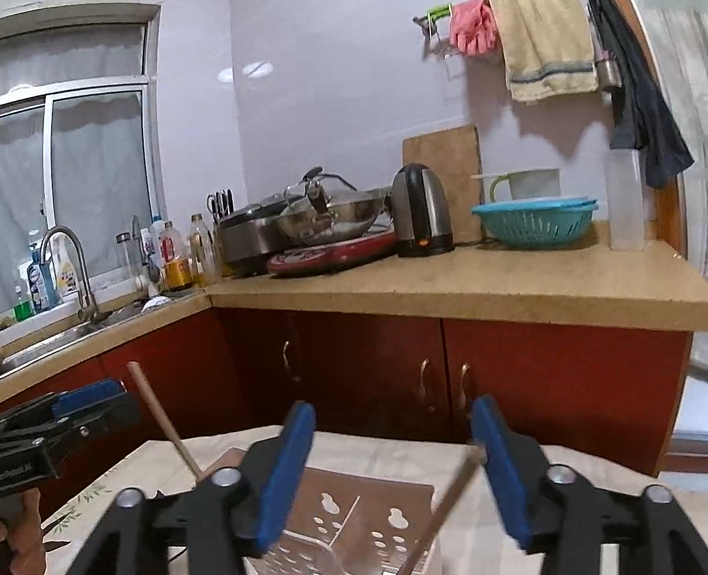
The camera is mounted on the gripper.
The range from the camera to pixel (280, 36) is 130.2 centimeters.
The Euclidean distance from pixel (255, 138) to pixel (349, 169) measures 62.9 centimeters.
Measured from the camera, pixel (255, 138) is 155.5 centimeters away.
The estimated depth of pixel (301, 204) from the camera is 87.5 centimeters.
